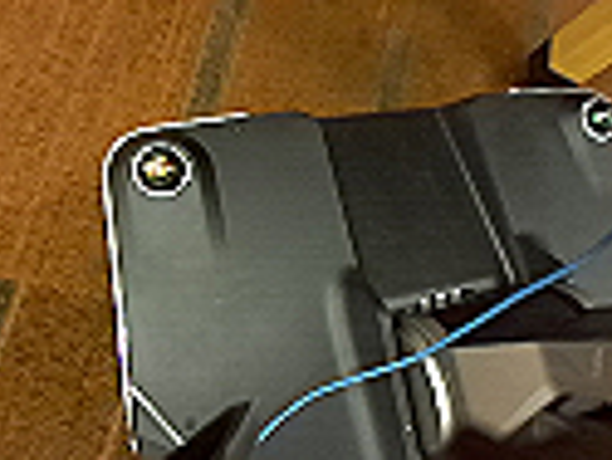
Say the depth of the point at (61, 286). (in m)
0.653 meters

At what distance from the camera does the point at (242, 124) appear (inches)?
18.6 inches

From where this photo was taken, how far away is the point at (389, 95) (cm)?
82.9 centimeters

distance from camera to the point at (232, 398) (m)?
0.390 meters

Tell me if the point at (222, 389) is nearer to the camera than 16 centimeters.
no

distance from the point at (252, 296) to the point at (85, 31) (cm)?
57.6 centimeters

